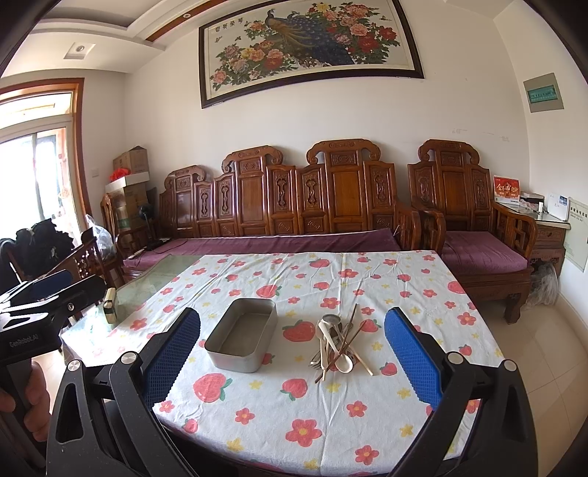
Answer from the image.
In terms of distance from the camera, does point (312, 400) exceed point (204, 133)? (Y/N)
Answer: N
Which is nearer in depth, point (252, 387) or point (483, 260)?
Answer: point (252, 387)
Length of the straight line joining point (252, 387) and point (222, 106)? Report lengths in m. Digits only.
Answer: 1.95
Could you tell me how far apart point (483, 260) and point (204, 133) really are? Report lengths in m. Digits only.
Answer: 2.19
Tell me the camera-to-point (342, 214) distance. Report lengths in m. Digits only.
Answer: 1.52
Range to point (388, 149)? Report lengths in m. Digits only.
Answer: 1.39
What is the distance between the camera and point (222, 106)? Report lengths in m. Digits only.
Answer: 1.56
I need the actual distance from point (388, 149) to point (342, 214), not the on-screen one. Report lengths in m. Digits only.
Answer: 0.59
